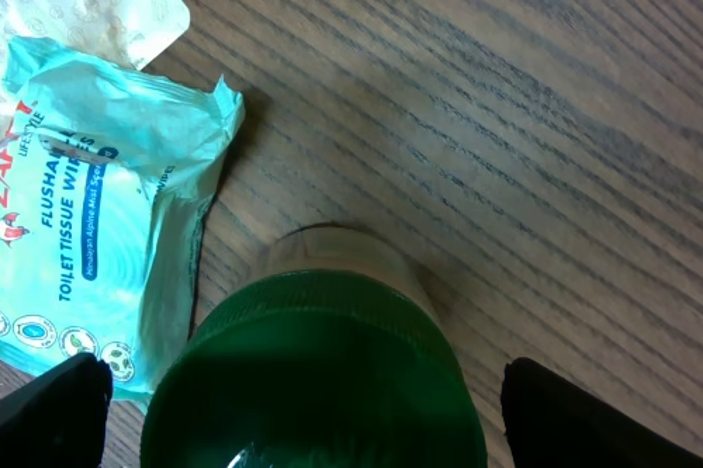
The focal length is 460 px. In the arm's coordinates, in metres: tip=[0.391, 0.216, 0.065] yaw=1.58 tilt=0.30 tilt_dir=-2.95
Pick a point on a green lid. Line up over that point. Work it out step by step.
Green lid: pixel (314, 378)
Where the gripper would land: (314, 380)
Error right in the picture ≈ 0.001 m
Error up in the picture ≈ 0.007 m
Picture right, in the arm's axes = (cos(yaw), sin(yaw)) = (cos(1.58), sin(1.58)) = (-0.009, 1.000)
Picture up, in the arm's axes = (-sin(yaw), cos(yaw)) = (-1.000, -0.009)
Move = error right · picture right + error up · picture up = 0.001 · (-0.009, 1.000) + 0.007 · (-1.000, -0.009) = (-0.007, 0.001) m
New position = tip + move = (0.391, 0.216) + (-0.007, 0.001) = (0.384, 0.217) m
Distance to move = √((-0.007)² + 0.001²) = 0.007 m
Lined up before the move (within 0.02 m)? 0.007 < 0.02, so yes
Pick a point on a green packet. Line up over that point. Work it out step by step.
Green packet: pixel (111, 151)
Where the gripper would land: (314, 380)
Error right in the picture ≈ -0.061 m
Error up in the picture ≈ 0.048 m
Picture right, in the arm's axes = (cos(yaw), sin(yaw)) = (cos(1.58), sin(1.58)) = (-0.009, 1.000)
Picture up, in the arm's axes = (-sin(yaw), cos(yaw)) = (-1.000, -0.009)
Move = error right · picture right + error up · picture up = -0.061 · (-0.009, 1.000) + 0.048 · (-1.000, -0.009) = (-0.047, -0.061) m
New position = tip + move = (0.391, 0.216) + (-0.047, -0.061) = (0.344, 0.155) m
Distance to move = √((-0.047)² + (-0.061)²) = 0.077 m
Lined up before the move (within 0.02 m)? 0.077 ≥ 0.02, so no
